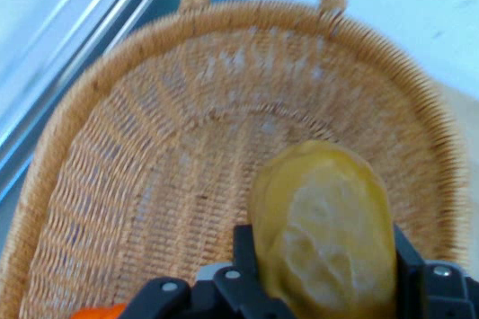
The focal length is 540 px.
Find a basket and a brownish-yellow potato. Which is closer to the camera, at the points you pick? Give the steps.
Basket: pixel (152, 150), depth: about 41.4 cm
Brownish-yellow potato: pixel (319, 213), depth: about 15.3 cm
Compare the depths: 15.3 < 41.4
Closer to the camera: brownish-yellow potato
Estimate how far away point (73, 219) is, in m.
0.384
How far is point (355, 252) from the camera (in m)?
0.148
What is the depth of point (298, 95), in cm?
40.0
